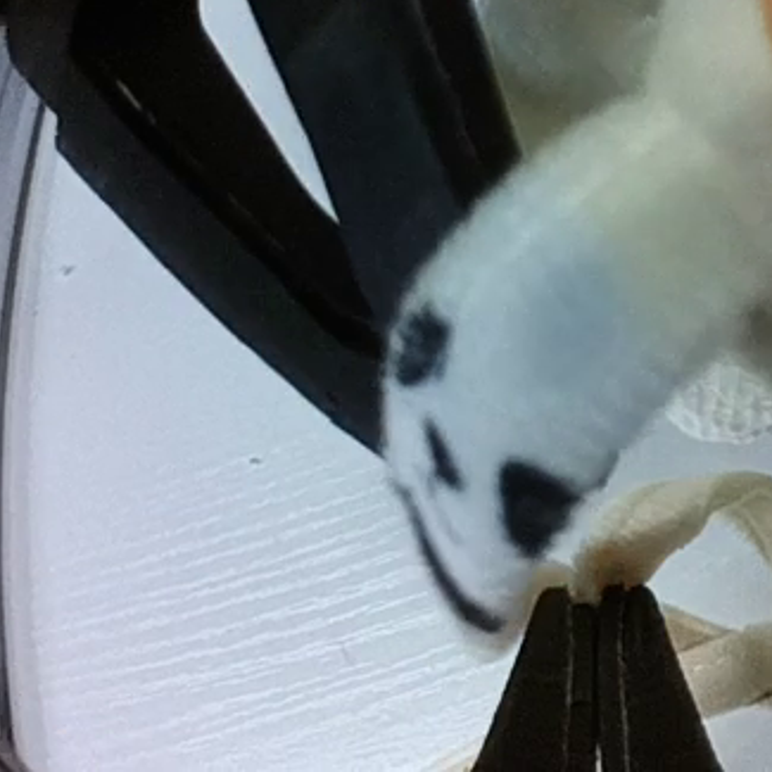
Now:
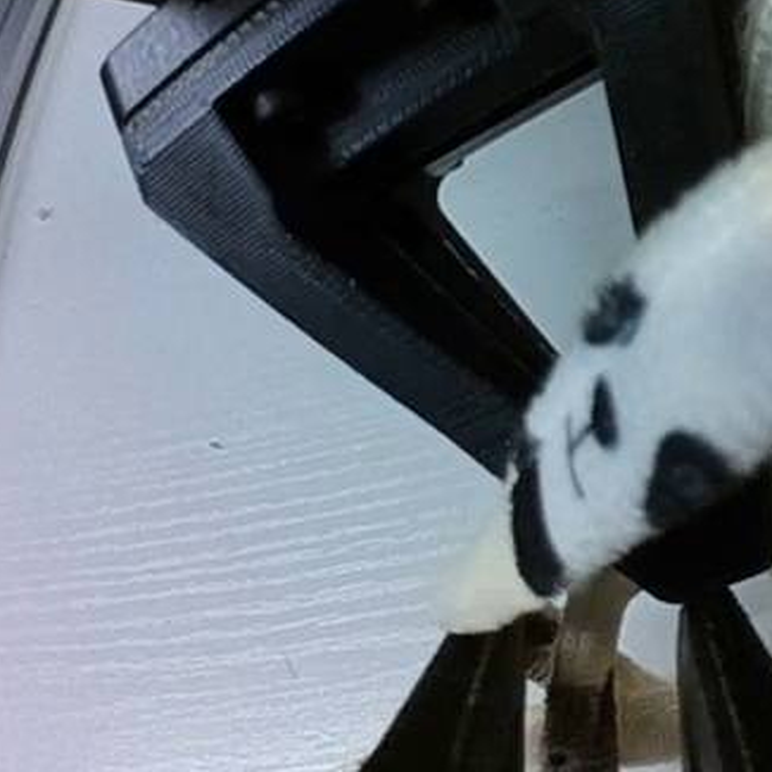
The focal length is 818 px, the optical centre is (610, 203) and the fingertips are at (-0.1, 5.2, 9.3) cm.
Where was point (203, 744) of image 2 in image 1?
[276, 739]
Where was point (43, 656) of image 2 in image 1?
[117, 679]
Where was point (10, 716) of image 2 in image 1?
[92, 739]
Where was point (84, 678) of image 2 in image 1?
[157, 693]
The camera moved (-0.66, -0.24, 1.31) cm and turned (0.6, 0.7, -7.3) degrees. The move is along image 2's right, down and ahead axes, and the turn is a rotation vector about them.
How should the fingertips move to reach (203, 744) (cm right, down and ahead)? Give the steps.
Same point in image 1: (276, 739)
Lens distortion: too large to triangulate
Depth ~ 13.1 cm
Right of the camera ~ -8.6 cm
Down from the camera ~ 11.4 cm
From the fingertips = (right, down, depth) - fingertips = (-8.6, 11.4, 13.1) - (-0.1, 5.2, 9.3) = (-8.5, 6.2, 3.8) cm
Is that point where the fingertips would close? no
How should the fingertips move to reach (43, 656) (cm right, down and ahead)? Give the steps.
Same point in image 1: (117, 679)
Lens distortion: too large to triangulate
Depth ~ 13.9 cm
Right of the camera ~ -13.3 cm
Down from the camera ~ 10.6 cm
From the fingertips = (right, down, depth) - fingertips = (-13.3, 10.6, 13.9) - (-0.1, 5.2, 9.3) = (-13.2, 5.4, 4.6) cm
Is that point where the fingertips would close? no
